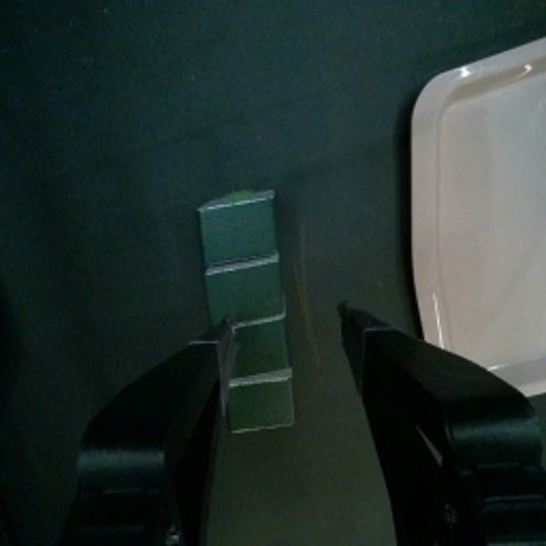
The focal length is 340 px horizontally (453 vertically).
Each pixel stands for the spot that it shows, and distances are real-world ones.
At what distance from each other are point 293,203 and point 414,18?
9.4 cm

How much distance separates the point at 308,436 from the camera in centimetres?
21.5

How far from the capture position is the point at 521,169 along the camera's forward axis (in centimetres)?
18.1

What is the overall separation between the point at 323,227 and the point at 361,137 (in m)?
0.042

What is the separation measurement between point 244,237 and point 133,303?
0.274 feet

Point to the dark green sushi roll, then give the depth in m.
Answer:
(248, 310), 0.170 m

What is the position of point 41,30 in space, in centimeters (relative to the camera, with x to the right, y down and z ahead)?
(-12.3, -9.7, 17.5)

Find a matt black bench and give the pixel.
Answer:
(107,193)

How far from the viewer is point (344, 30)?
17.1 cm

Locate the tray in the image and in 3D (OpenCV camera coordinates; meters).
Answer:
[480,214], at (0.116, -0.026, 0.186)

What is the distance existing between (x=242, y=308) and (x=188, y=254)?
1.87 inches

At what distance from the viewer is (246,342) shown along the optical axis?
6.78 inches

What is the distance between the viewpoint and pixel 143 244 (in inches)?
7.67

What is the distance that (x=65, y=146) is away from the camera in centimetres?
18.6

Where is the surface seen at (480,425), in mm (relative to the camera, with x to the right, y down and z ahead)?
(44, 24, 71)

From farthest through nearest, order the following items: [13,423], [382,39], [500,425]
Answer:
1. [13,423]
2. [382,39]
3. [500,425]

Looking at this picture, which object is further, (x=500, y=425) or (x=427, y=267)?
(x=427, y=267)

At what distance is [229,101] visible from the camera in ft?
0.588

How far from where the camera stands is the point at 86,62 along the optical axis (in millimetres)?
178

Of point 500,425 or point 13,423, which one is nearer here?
point 500,425
